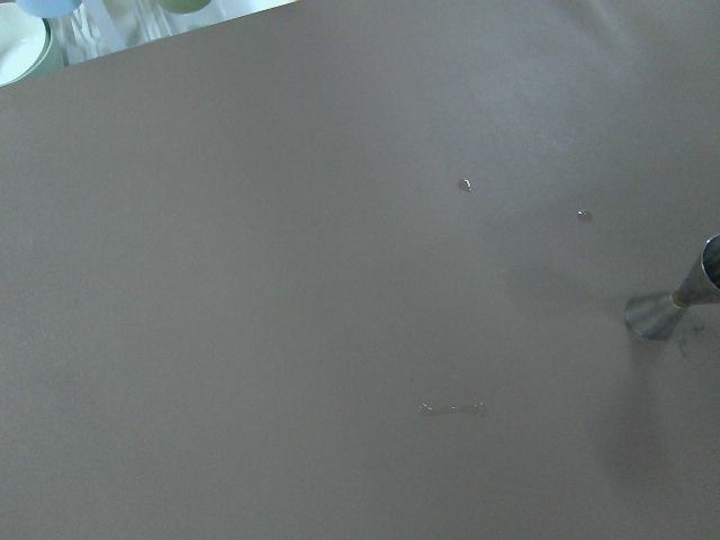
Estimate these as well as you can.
**Question:** What is the distance between the camera and the spot at pixel (659,160)? Report lengths in cm.
**Answer:** 48.8 centimetres.

**Question:** Estimate the distance that separates the spot at pixel (45,507) and the spot at pixel (35,244). Report lengths in cm.
**Answer:** 22.6 centimetres.

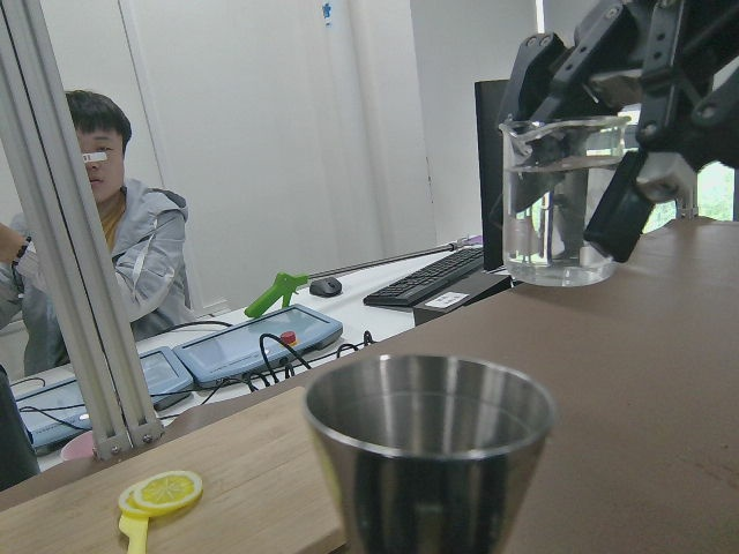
**Question:** What is the distance between the camera and the spot at pixel (255,326)? Report lengths in cm.
**Answer:** 117.4 centimetres.

**Question:** Estimate the distance that separates the spot at pixel (662,322) and the spot at pixel (366,94). Report lengths in cm.
**Answer:** 211.3 centimetres.

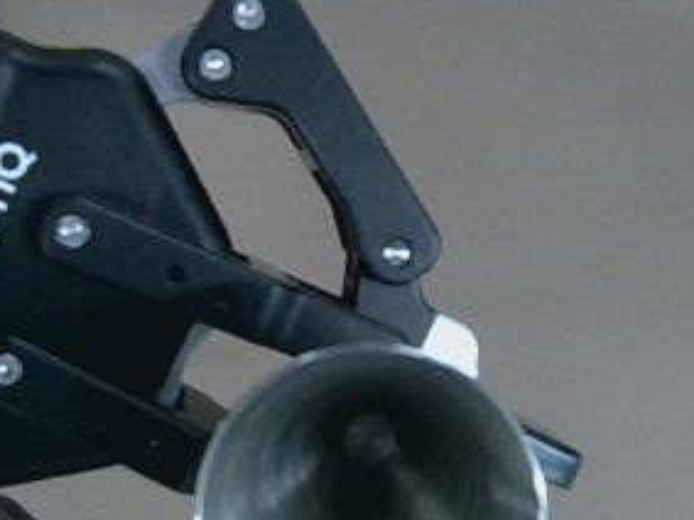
**Question:** What is the distance between the camera and the spot at pixel (351,99)? Report lengths in cm.
**Answer:** 20.1 centimetres.

**Question:** Estimate the distance that separates the spot at pixel (351,99) and the spot at pixel (15,158). Report lengths in cm.
**Answer:** 5.8 centimetres.

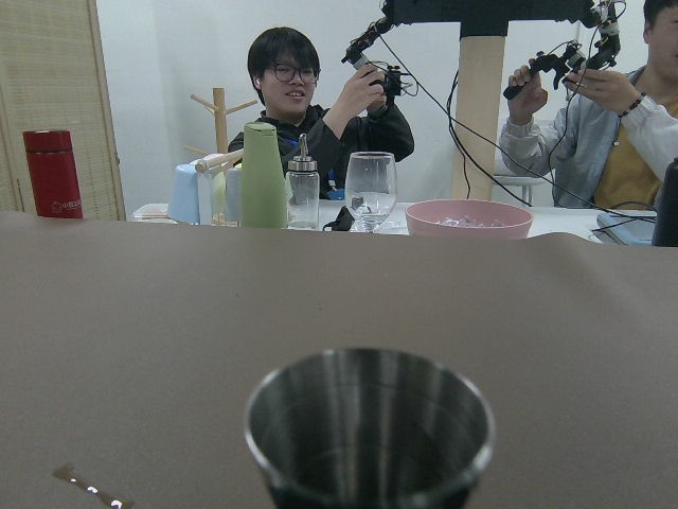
**Question:** What is the distance between the camera and the spot at pixel (429,211)? Report lengths in cm.
**Answer:** 85.0 centimetres.

**Question:** Estimate the distance that separates the spot at pixel (358,302) and the spot at pixel (403,259). Report lengths in cm.
**Answer:** 13.0 centimetres.

